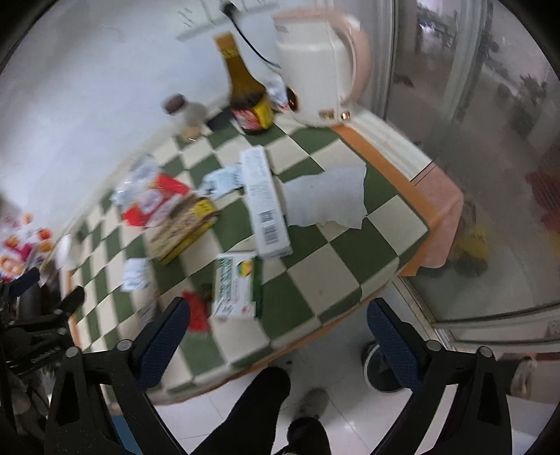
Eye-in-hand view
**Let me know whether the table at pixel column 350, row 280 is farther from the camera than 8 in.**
Yes.

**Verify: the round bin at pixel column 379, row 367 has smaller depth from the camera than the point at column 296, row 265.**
No.

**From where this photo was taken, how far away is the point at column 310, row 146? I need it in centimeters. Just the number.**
36.4

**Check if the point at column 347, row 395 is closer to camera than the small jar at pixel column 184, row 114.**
No.

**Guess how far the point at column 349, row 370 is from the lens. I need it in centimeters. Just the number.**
84.6

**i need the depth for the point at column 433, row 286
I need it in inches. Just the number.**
30.0

